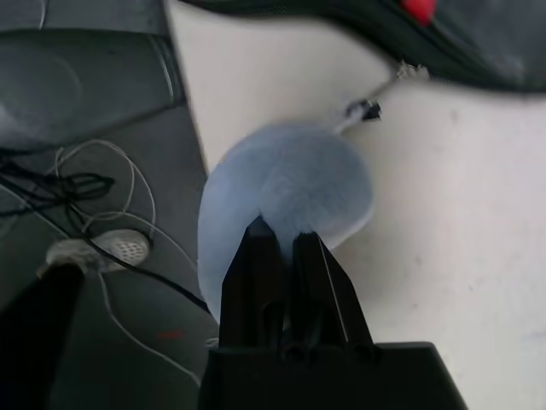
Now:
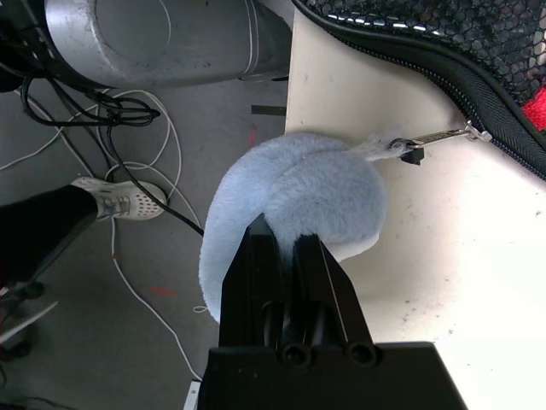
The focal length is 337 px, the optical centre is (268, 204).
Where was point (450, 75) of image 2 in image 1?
moved
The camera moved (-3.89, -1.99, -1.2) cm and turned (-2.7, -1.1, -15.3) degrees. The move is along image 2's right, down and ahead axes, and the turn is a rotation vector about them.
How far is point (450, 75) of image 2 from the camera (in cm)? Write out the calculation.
Match in image 1: it moved, so can't triangulate
Estimated depth ≈ 18.0 cm
